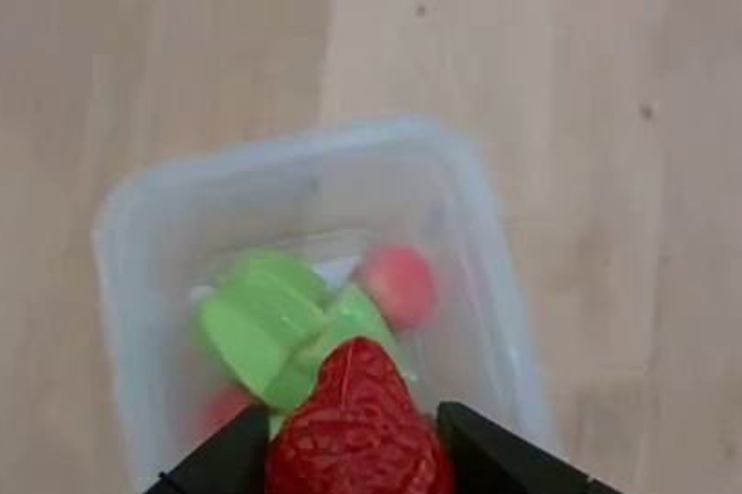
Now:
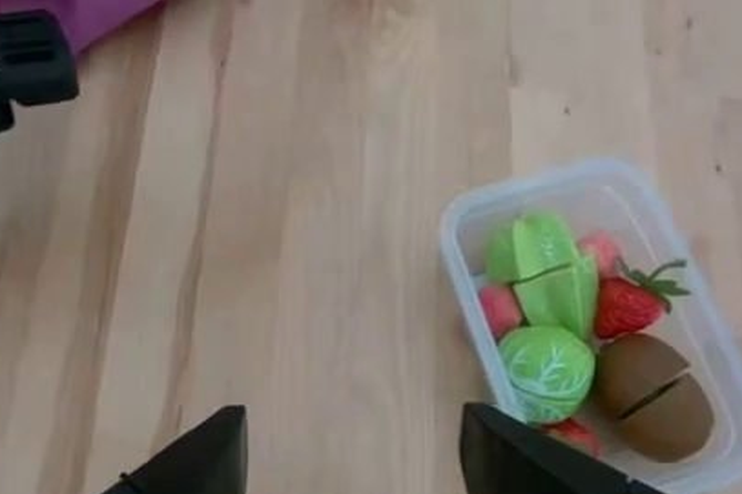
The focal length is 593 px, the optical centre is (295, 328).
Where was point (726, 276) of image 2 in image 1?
[628, 290]
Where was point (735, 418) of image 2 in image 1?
out of view
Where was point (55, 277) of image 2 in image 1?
out of view
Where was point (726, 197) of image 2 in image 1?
[650, 161]
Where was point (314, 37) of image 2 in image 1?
out of view
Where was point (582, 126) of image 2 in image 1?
[440, 37]
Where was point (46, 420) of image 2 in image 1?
out of view
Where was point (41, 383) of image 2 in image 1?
out of view
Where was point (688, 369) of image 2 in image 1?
hidden
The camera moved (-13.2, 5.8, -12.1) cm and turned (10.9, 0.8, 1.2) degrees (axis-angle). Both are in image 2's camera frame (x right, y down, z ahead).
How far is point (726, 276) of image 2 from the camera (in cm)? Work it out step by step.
Same point in image 1: (628, 290)
Lens distortion: small
Without the rotation = (628, 290) rotated by (-10.9, -0.8, -1.2) degrees = (619, 396)
Parallax in y = 396 - 276 = 120 px
Pixels from centre = 396 - 328 = 68 px
Depth = (focal length * move down - pixels from centre * move ahead) / parallax = (593 * 5.8 - 68 * (-12.1)) / 120 = (3439.4 - (-822.8)) / 120 = 4262.2 / 120 = 35.5 cm
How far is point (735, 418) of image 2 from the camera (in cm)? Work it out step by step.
Same point in image 1: out of view, so can't triangulate
Depth by eye ≈ 28.5 cm
